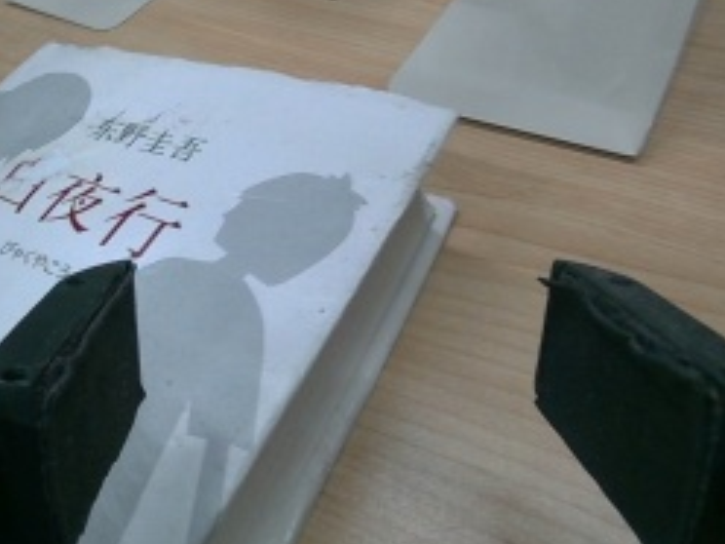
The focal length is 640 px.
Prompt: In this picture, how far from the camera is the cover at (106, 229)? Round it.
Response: about 14 cm

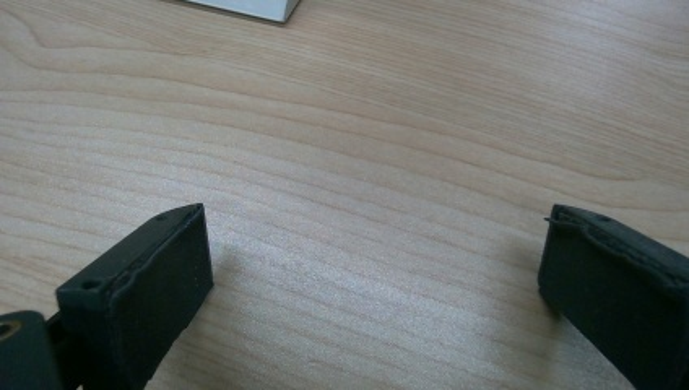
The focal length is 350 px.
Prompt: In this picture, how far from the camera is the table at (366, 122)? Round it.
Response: about 12 cm

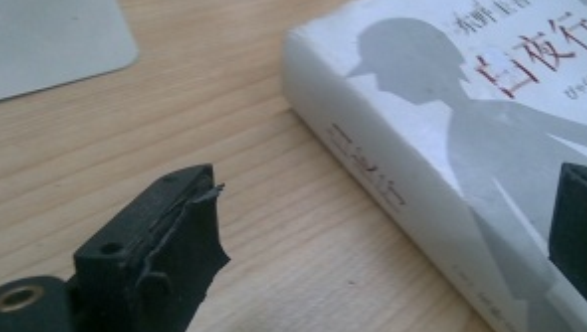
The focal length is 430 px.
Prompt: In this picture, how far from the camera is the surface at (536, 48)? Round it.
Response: about 15 cm

